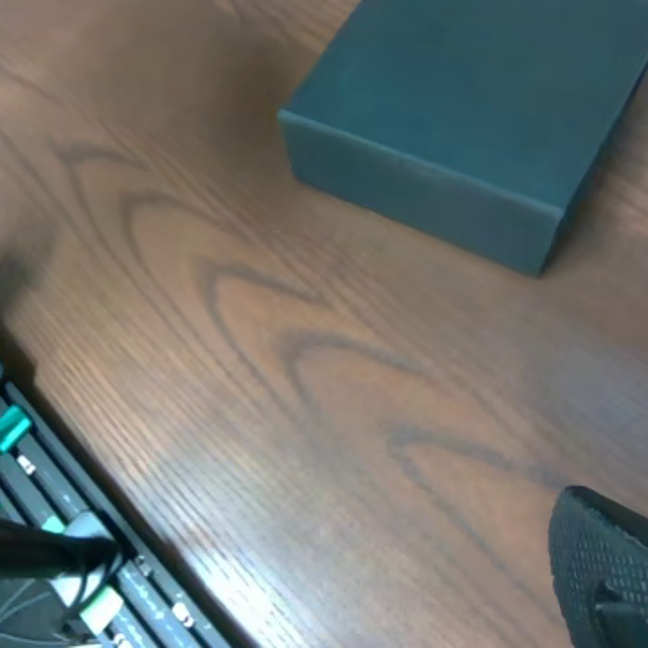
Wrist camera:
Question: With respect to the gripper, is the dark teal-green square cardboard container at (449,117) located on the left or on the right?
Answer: Right

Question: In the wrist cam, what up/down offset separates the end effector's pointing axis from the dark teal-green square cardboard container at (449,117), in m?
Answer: Up 0.035 m

